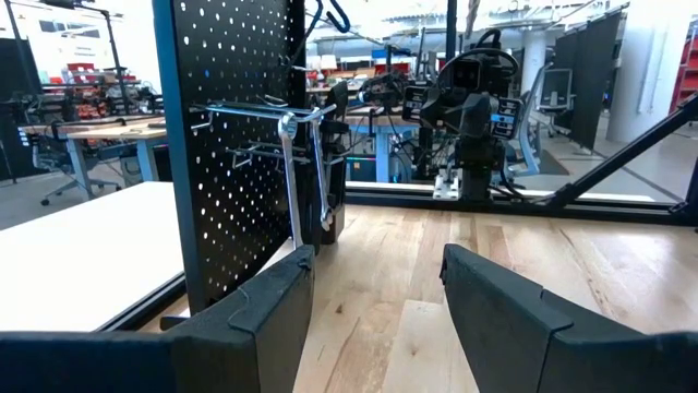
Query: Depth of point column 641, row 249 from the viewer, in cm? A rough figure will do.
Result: Around 52 centimetres.
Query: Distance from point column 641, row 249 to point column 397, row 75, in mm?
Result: Somewhere around 1975 millimetres.
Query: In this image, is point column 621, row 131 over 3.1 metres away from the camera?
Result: yes
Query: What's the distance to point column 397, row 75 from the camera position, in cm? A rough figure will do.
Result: About 229 centimetres from the camera.
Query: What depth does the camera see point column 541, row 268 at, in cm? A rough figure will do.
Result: Estimated at 48 centimetres.
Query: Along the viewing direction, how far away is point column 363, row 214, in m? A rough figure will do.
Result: 0.71 metres.
